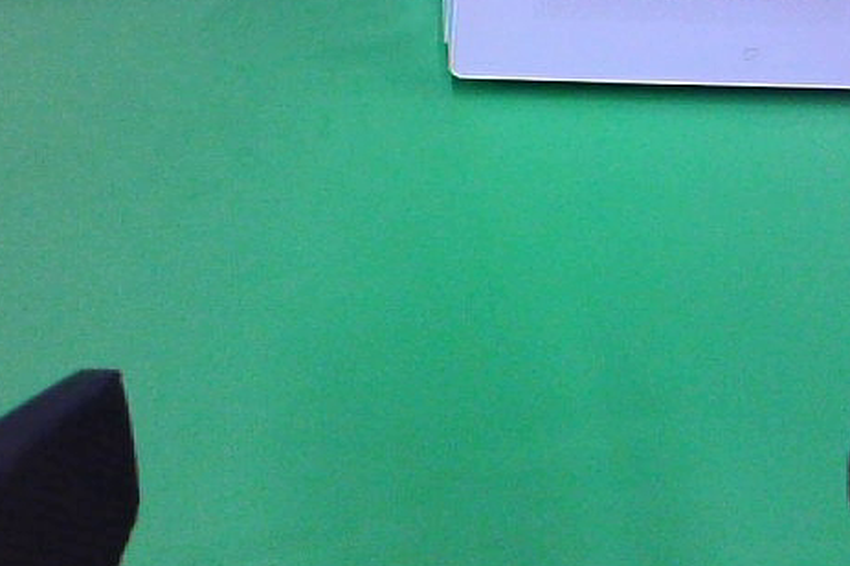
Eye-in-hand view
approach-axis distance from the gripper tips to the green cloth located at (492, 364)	25 cm.
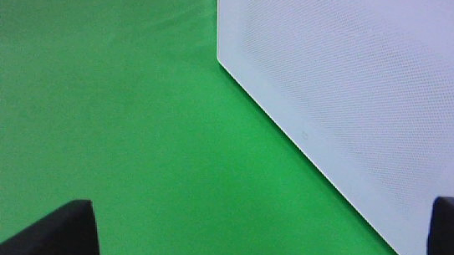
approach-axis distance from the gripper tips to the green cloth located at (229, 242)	21 cm.
